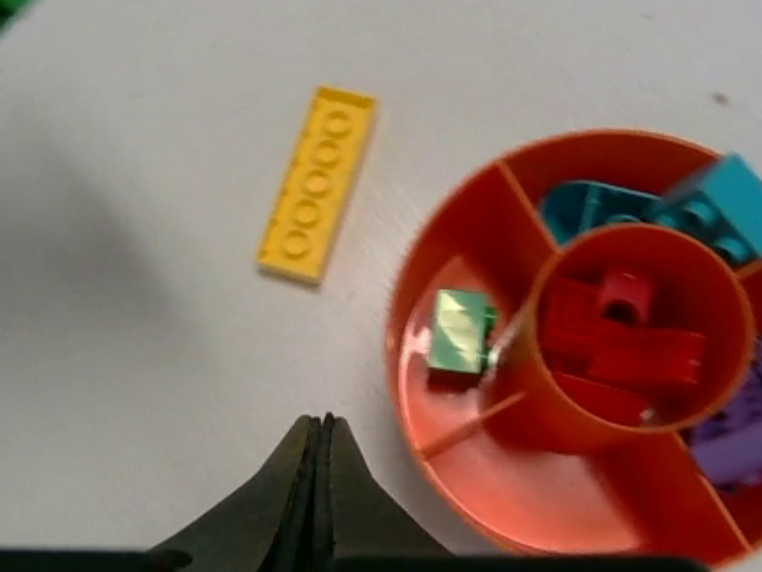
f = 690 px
> Tell me which is smaller in real life, the green lego at 463,311 or the yellow lego at 302,230.
the green lego
> Reply with right or left: which side of the yellow lego at 302,230 is the green lego at 463,311 on in the image?
right
